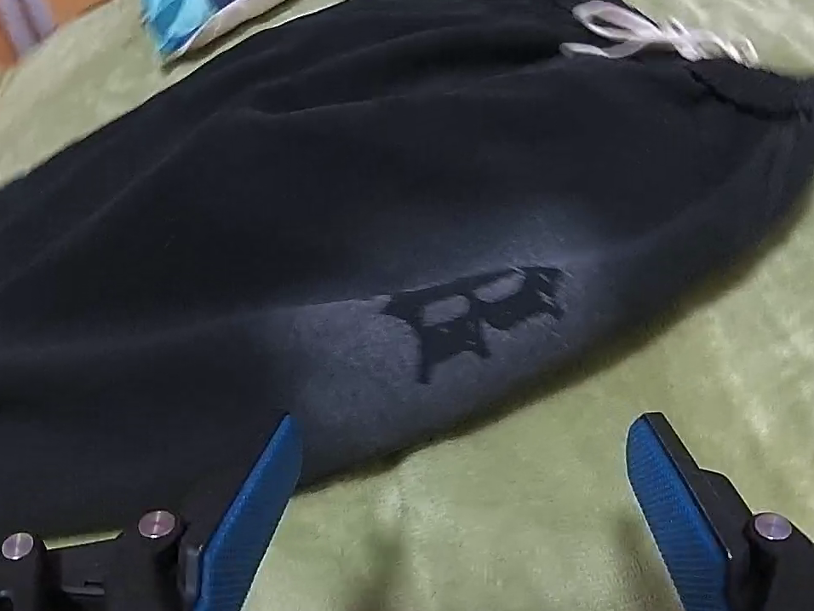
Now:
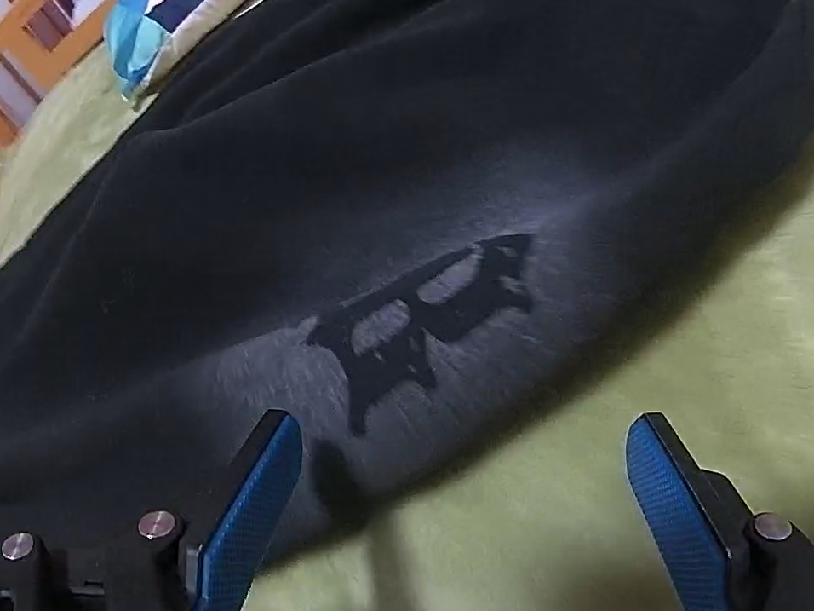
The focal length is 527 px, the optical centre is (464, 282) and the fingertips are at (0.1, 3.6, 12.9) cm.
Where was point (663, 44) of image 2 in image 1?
[665, 149]
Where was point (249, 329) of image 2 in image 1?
[319, 295]
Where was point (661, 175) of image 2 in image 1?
[651, 247]
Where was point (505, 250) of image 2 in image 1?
[542, 275]
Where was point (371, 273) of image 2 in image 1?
[421, 272]
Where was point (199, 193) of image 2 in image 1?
[281, 173]
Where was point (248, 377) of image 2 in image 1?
[325, 330]
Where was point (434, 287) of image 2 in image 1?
[486, 291]
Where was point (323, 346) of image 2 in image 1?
[397, 317]
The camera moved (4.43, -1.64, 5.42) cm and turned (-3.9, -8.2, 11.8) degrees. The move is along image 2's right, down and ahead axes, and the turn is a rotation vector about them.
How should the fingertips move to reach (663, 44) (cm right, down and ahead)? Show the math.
Match in image 1: (665, 149)
Lens distortion: too large to triangulate
Estimated depth ~ 17.7 cm
Right of the camera ~ 7.6 cm
Down from the camera ~ -9.1 cm
Offset = (right, down, depth) - fingertips = (7.6, -9.1, 17.7) - (0.1, 3.6, 12.9) = (7.5, -12.7, 4.8) cm
Would the fingertips close on that exact spot? no
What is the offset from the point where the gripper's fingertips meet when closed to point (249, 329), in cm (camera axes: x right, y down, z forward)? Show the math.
Match in image 1: (319, 295)
Lens distortion: small
Corrected for the turn = (319, 295) rotated by (3.9, 8.2, -11.8) degrees = (399, 280)
Shift in x = 399 - 249 = 150 px
Pixels from centre = 399 - 464 = -65 px
Depth = (focal length * move right - pixels from centre * move ahead) / shift = (527 * 4.43 - (-65) * 5.42) / 150 = (2334.61 - (-352.3)) / 150 = 2686.91 / 150 = 17.9 cm
Right of the camera ~ -7.8 cm
Down from the camera ~ 1.7 cm
Offset = (right, down, depth) - fingertips = (-7.8, 1.7, 17.9) - (0.1, 3.6, 12.9) = (-7.9, -1.9, 5.0) cm
Would the fingertips close on that exact spot? no
